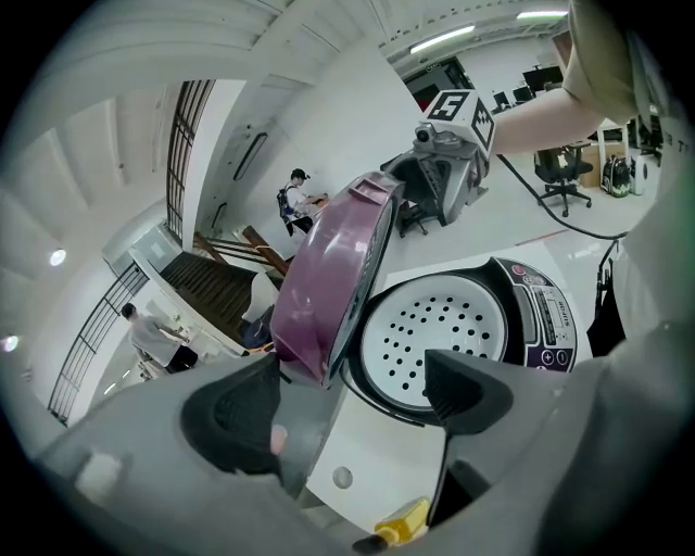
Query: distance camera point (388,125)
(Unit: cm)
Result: Roughly 181.8 cm
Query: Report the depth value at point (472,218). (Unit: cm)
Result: Roughly 173.7 cm
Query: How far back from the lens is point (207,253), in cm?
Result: Roughly 353.5 cm
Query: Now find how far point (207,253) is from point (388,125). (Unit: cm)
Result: Roughly 490.5 cm
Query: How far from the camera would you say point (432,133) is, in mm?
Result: Roughly 161 mm
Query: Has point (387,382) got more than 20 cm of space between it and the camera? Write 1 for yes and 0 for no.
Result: 1
